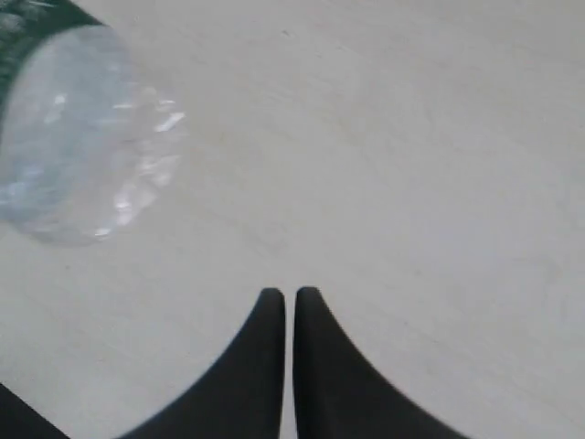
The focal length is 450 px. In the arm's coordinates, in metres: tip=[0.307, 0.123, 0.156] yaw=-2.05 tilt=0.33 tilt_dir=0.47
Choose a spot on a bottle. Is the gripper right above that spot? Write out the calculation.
Bottle: at (90, 133)
Going straight down, the gripper lands at: (356, 212)
Gap right in the image ≈ -0.184 m
Gap up in the image ≈ 0.042 m
Image right, in the arm's axes = (cos(yaw), sin(yaw)) = (cos(-2.05), sin(-2.05)) = (-0.461, -0.887)
Image up, in the arm's axes = (-sin(yaw), cos(yaw)) = (0.887, -0.461)
Move = gap right · image right + gap up · image up = -0.184 · (-0.461, -0.887) + 0.042 · (0.887, -0.461) = (0.122, 0.144) m
Target = tip + move = (0.307, 0.123) + (0.122, 0.144) = (0.429, 0.267) m
Distance to move = √(0.122² + 0.144²) = 0.189 m
Lined up (within 0.02 m)? 0.189 ≥ 0.02, so no
